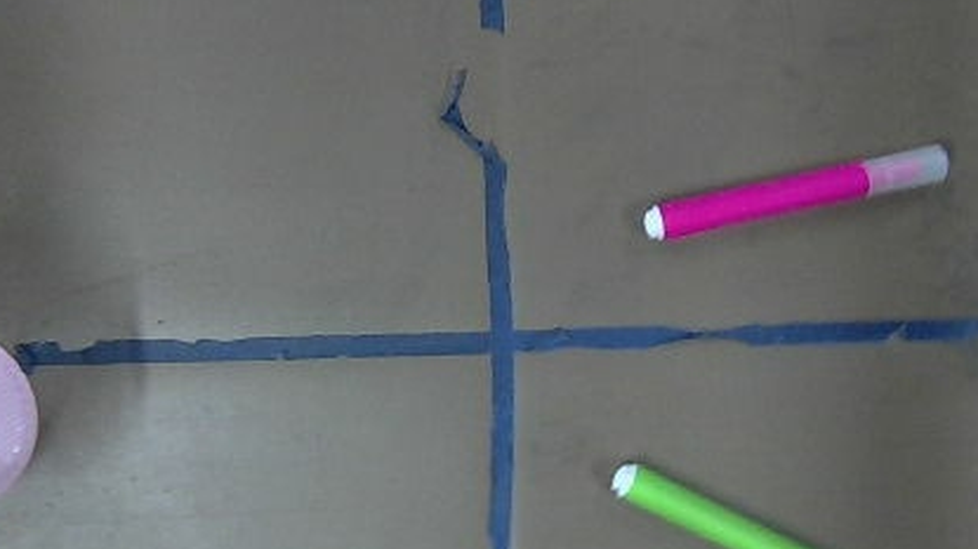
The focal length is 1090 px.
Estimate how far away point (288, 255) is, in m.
0.47
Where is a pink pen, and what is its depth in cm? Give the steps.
Location: (684, 217)
Opposite edges: (644, 225), (948, 160)
Size in the image = sqrt((948 - 644)**2 + (225 - 160)**2) = 311 px
Real size ~ 13.6 cm
Distance from the camera = focal length * real size / size in the image = 1090 * 13.6 / 311 = 47.7 cm
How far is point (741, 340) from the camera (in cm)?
48.8
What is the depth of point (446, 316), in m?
0.48
